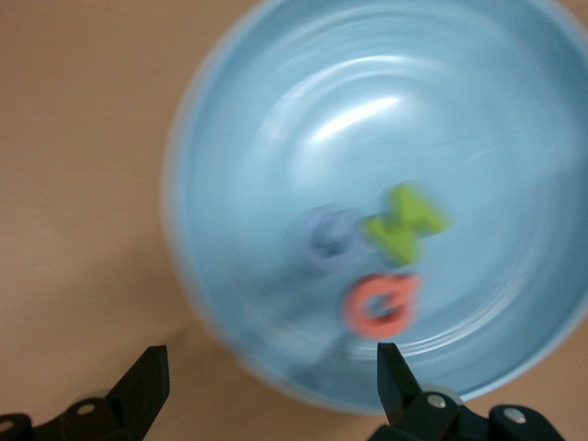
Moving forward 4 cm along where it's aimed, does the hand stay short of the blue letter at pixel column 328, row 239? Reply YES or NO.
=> NO
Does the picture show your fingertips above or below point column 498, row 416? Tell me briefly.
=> In the picture, the fingertips are above point column 498, row 416.
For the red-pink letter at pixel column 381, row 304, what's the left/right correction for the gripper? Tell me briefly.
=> Roughly 5 cm right.
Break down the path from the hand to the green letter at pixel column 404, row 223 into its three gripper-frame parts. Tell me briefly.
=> 6 cm right, 6 cm up and 1 cm forward to get there.
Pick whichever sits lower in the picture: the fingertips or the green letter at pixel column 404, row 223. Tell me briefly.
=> The fingertips are lower in the picture.
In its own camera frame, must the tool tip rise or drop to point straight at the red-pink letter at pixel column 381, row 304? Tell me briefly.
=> The gripper should go up.
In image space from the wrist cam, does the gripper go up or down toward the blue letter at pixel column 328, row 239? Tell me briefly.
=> Up from the camera's view.
